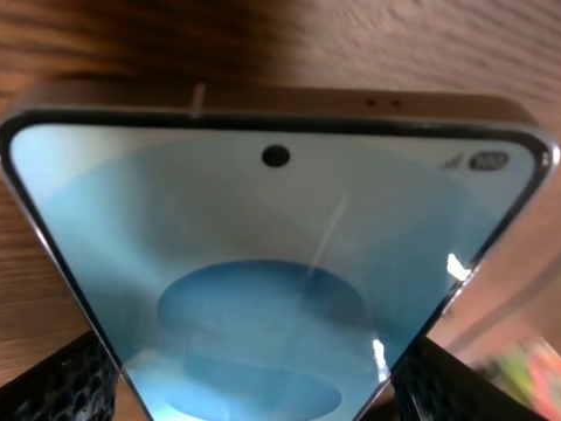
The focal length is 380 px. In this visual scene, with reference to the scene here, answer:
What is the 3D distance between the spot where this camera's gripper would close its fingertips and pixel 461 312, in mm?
222

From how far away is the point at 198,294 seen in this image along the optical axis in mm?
68

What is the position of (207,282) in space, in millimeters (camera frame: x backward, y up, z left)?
(-66, -13, 13)

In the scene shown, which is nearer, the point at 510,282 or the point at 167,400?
the point at 167,400

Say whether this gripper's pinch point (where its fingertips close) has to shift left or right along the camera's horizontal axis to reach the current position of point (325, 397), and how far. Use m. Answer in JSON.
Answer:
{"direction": "right", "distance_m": 0.018}

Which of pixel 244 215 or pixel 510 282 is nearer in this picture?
pixel 244 215

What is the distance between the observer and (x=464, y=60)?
3.19 inches

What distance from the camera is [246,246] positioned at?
60 mm

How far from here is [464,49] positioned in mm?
79

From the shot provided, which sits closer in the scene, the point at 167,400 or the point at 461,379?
the point at 461,379

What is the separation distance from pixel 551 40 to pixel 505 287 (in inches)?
8.76

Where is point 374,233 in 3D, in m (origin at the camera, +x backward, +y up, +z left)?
(-0.059, -0.003, -0.014)

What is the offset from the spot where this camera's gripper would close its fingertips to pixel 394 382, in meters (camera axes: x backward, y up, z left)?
(-0.001, -0.009, -0.035)

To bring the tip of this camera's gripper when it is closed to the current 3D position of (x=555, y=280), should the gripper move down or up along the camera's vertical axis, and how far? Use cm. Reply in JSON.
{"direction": "down", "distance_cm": 2.6}

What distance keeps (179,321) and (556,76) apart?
0.364 ft

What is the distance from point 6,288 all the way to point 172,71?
0.053 m

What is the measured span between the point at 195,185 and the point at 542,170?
4.7 cm

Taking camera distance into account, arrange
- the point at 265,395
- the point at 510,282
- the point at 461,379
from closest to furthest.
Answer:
the point at 461,379 → the point at 265,395 → the point at 510,282

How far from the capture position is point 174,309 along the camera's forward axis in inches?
2.78

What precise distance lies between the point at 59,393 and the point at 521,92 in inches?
4.91

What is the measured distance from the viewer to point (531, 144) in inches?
1.98

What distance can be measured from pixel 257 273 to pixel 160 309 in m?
0.021

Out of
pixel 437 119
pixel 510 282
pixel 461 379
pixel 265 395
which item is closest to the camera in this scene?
pixel 437 119

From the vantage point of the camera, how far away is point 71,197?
51 millimetres

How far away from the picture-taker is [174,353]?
0.082 metres

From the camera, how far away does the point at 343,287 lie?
2.66 inches

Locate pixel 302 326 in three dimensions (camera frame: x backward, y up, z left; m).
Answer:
(-0.076, -0.023, -0.004)
